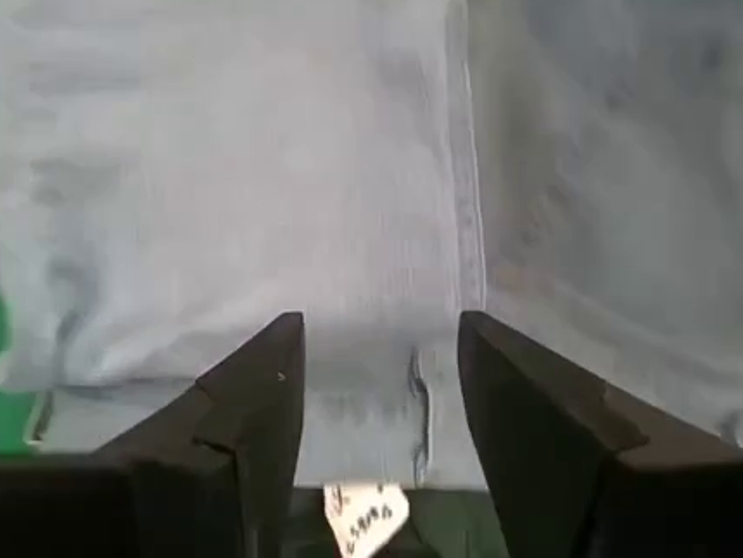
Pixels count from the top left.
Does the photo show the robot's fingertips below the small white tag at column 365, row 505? No.
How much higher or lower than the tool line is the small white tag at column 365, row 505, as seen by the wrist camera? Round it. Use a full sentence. In the wrist view, the vertical jog that puts the tool tip in line with the small white tag at column 365, row 505 is 14 cm down.
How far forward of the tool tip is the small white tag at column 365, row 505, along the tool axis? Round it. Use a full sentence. Counting only the direction the gripper points, the small white tag at column 365, row 505 is ahead of the jaw tips by 9 cm.
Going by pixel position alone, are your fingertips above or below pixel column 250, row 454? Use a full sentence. The fingertips appear above pixel column 250, row 454 in the photo.
